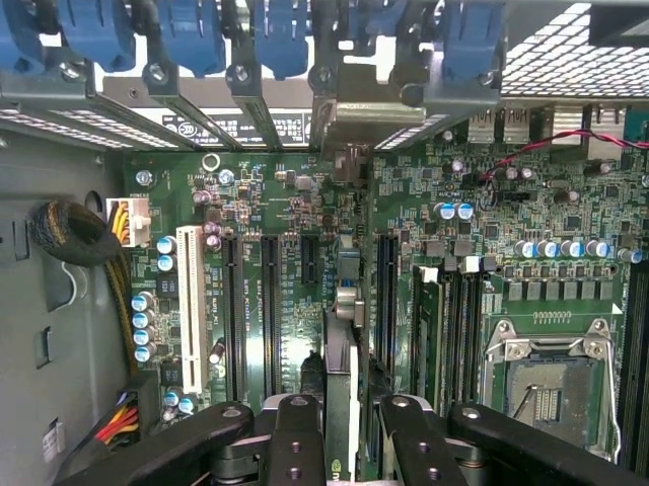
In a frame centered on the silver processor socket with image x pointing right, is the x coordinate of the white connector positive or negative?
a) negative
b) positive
a)
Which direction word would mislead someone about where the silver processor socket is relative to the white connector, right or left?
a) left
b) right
a)
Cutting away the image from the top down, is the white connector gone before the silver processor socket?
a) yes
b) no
a)
